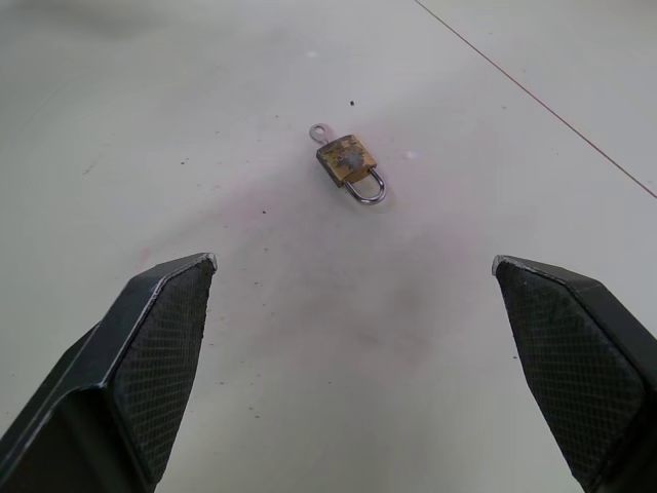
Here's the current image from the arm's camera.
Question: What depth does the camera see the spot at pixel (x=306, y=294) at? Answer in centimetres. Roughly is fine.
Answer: The camera is 17 centimetres from the spot at pixel (x=306, y=294).

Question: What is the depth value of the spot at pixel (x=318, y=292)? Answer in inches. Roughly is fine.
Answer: 7 inches or so.

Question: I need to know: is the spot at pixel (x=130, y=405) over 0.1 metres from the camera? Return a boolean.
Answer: False

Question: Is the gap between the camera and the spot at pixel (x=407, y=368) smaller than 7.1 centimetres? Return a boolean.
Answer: False

